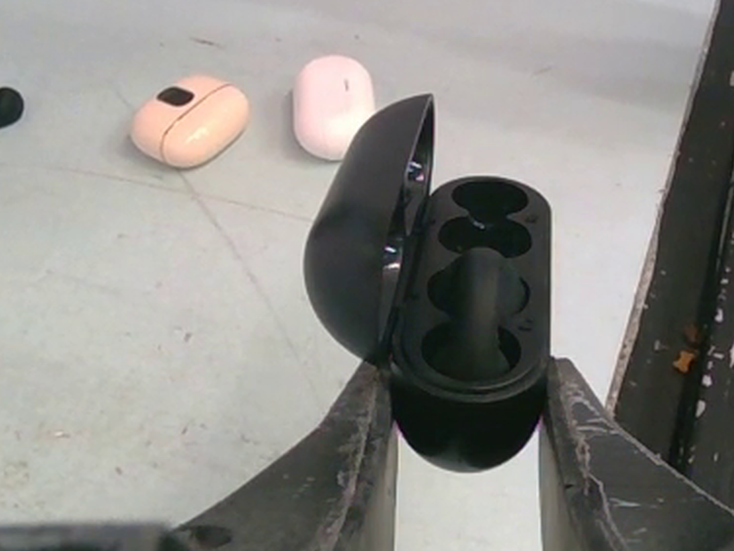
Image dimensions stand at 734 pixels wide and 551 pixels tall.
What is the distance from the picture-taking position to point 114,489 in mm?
311

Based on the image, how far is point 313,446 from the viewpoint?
105 mm

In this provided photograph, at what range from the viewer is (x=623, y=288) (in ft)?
1.142

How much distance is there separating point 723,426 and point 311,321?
16.8 centimetres

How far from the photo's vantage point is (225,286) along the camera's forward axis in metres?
0.368

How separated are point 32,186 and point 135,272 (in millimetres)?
83

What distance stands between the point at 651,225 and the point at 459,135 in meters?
0.108

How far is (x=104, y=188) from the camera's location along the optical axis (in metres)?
0.416

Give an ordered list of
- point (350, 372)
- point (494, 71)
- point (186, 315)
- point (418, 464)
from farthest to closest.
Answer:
point (494, 71), point (186, 315), point (350, 372), point (418, 464)

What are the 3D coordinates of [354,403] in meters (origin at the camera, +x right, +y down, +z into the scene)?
(-0.001, 0.018, 0.121)

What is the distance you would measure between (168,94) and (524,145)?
6.83 inches

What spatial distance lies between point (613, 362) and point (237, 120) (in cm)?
21.3

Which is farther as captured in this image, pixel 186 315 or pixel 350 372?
pixel 186 315

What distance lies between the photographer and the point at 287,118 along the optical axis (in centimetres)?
43.9

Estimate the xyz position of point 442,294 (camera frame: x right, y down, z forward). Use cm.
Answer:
(1.3, 0.3, 13.7)

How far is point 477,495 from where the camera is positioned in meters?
0.294

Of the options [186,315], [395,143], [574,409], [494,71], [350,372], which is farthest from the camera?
[494,71]

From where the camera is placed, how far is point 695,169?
39.9cm

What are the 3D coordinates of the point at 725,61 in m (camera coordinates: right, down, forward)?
(0.203, -0.121, 0.450)

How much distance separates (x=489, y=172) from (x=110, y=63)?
0.224 meters

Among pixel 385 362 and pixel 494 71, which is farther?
pixel 494 71

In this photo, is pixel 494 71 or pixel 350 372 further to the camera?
pixel 494 71

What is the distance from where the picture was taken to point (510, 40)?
0.471 m
